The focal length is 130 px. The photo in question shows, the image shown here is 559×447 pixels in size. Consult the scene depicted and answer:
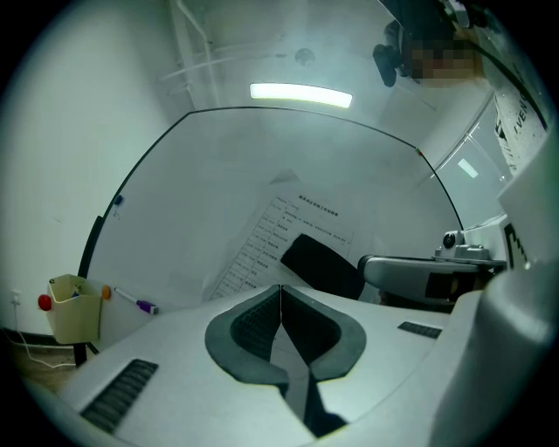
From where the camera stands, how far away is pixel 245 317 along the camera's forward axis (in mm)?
65

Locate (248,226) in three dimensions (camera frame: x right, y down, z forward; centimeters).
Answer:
(-5.3, 0.4, 20.8)

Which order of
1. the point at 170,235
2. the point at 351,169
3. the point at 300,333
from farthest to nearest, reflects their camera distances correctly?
the point at 351,169, the point at 170,235, the point at 300,333

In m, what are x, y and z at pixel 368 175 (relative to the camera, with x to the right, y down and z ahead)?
(0.203, -0.115, 0.268)

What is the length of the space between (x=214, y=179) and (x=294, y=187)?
161mm

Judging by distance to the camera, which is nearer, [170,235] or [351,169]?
[170,235]

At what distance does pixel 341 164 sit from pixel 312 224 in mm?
175

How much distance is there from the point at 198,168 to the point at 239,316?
0.994 ft

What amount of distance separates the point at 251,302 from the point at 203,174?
0.272 metres

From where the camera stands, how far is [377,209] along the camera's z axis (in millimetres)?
232

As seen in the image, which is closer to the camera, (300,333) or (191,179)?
(300,333)

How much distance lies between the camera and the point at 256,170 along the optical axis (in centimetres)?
25.4

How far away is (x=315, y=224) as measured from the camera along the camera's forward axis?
213 mm

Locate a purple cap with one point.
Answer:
(148, 306)

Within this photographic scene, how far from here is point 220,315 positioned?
61 millimetres

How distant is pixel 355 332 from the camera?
49 millimetres

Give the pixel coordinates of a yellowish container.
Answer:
(69, 306)

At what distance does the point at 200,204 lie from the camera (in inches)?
8.60

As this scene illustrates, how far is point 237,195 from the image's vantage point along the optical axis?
9.00 inches
